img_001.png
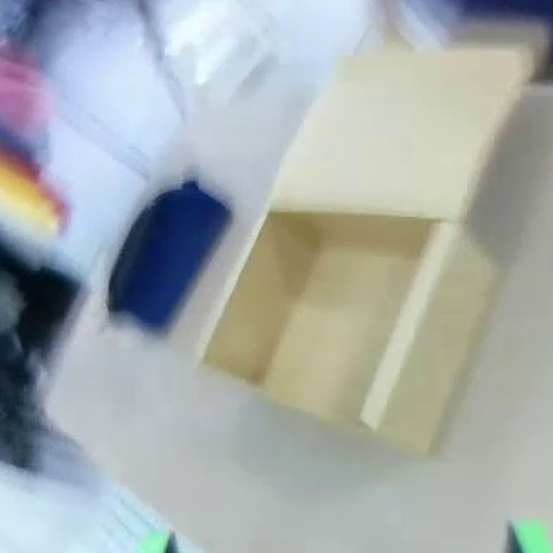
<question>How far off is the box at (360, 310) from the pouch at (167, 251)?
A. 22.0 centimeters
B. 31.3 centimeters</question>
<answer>B</answer>
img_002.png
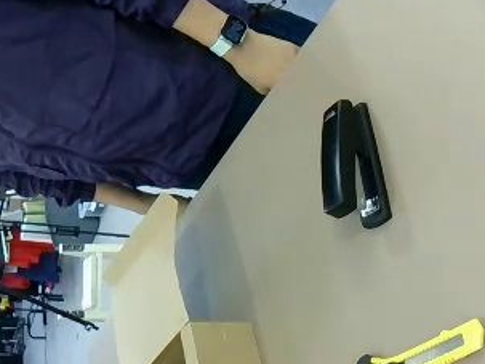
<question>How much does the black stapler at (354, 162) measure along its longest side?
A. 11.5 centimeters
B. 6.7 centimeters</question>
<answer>A</answer>
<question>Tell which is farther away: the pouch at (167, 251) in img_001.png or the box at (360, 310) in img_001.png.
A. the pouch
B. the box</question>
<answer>A</answer>
